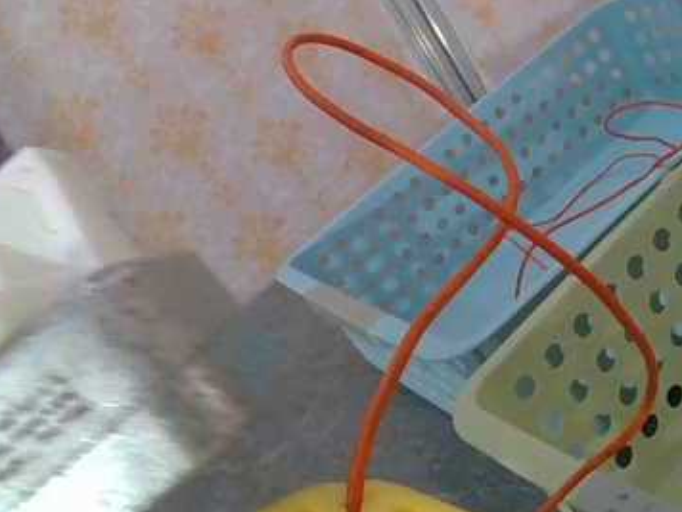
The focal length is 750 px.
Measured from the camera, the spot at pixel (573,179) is forty-nine centimetres away.
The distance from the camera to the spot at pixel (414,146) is seventy-seven centimetres.
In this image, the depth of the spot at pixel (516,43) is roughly sixty-eight centimetres.
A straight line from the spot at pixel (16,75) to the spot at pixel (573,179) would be forty-five centimetres long.
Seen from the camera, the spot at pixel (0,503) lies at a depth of nine centimetres.
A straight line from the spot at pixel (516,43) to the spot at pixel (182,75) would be thirty centimetres long.
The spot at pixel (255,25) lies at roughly sixty-nine centimetres from the camera.
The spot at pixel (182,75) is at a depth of sixty-seven centimetres.
